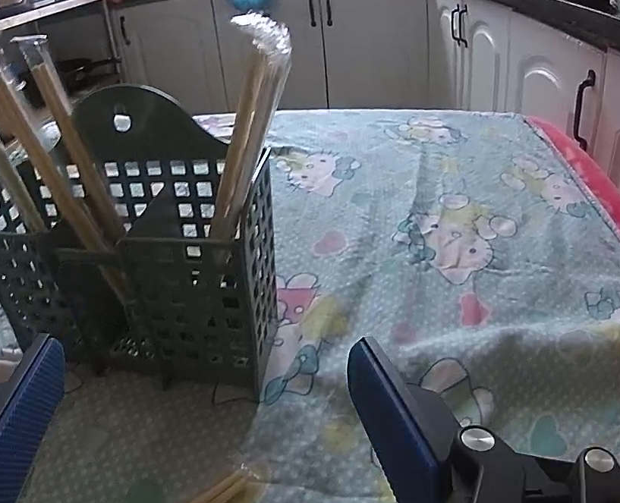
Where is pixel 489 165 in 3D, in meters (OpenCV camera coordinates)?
(0.209, -0.094, 0.499)

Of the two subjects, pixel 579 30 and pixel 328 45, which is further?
pixel 328 45

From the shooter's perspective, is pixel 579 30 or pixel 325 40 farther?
pixel 325 40

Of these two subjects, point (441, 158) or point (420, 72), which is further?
point (420, 72)

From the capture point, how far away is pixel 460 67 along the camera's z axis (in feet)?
4.293

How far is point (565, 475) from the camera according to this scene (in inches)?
3.01

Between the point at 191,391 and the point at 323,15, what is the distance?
5.436 feet

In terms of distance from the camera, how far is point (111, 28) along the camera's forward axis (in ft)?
5.224

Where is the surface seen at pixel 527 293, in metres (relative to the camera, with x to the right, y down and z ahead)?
(0.164, 0.033, 0.321)

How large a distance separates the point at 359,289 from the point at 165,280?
6.08 inches

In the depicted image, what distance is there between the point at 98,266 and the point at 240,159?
10.5 centimetres

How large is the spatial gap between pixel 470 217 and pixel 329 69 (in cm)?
148.4

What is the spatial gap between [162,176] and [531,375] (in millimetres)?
255

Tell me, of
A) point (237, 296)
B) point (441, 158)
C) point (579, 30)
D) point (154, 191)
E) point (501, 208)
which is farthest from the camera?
point (579, 30)

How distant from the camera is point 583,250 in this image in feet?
1.181

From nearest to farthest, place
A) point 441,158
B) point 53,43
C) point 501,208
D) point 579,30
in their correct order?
point 501,208 < point 441,158 < point 579,30 < point 53,43

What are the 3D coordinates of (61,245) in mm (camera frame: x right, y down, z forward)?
(-135, -2, 228)

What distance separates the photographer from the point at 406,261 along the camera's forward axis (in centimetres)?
35.8

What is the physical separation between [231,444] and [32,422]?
0.164 metres

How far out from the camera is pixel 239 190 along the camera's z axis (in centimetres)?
19.7

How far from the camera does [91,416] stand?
0.799 feet

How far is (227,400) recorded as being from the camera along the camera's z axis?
10.22 inches

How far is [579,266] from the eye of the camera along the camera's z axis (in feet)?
1.123
